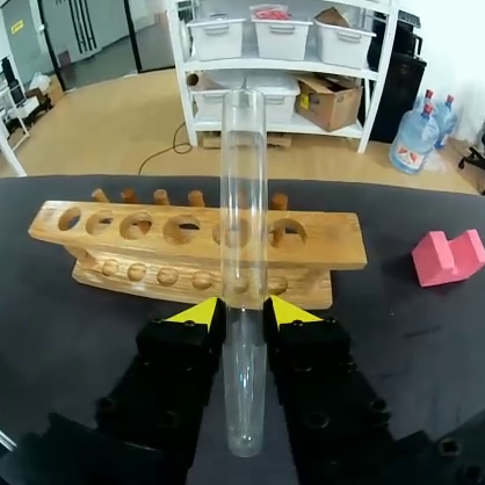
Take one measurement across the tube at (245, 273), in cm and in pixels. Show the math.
Actual size: about 1.9 cm
Edge pixels: (222, 273), (266, 273)
Apparent size = 266 - 222 = 44 px
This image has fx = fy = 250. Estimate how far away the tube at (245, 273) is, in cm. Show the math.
Depth = focal length * actual size / apparent size = 250 * 1.9 / 44 = 10.8 cm
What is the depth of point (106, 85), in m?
2.650
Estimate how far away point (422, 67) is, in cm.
108.8
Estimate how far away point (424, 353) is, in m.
0.150
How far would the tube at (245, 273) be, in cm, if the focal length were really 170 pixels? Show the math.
Depth = focal length * actual size / apparent size = 170 * 1.9 / 44 = 7.3 cm
